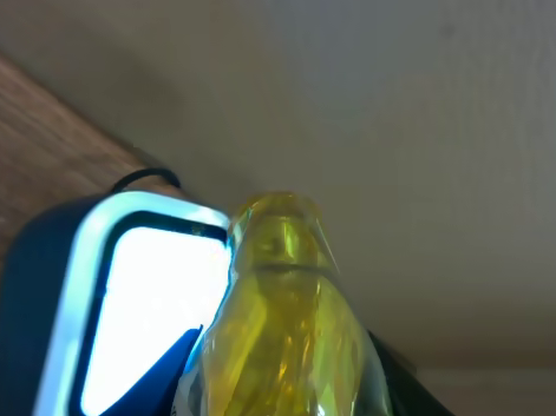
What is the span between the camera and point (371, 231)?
30.6 cm

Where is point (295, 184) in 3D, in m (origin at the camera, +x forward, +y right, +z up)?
(0.266, 0.012, 0.016)

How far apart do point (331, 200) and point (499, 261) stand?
0.162m

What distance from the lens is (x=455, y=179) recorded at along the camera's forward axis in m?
0.238

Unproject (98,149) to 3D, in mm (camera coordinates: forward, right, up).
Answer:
(246, -115, 38)

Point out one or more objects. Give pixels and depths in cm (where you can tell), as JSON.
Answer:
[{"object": "scanner", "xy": [131, 304], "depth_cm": 15.6}, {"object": "yellow bottle", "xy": [285, 327]}]

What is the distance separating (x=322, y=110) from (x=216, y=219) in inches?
3.18

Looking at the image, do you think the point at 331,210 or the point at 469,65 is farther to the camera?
the point at 331,210

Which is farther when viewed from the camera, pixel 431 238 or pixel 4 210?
pixel 431 238

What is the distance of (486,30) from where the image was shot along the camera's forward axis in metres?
0.155

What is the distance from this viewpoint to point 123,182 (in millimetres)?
254

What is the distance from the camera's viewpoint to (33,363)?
13.4 centimetres

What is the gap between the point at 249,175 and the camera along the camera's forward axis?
0.264 metres

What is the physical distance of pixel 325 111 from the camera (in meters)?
0.205

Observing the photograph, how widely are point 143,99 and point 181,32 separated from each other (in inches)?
2.14

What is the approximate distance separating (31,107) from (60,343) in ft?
0.482

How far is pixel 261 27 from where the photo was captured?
0.552 feet

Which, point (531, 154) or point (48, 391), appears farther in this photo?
point (531, 154)
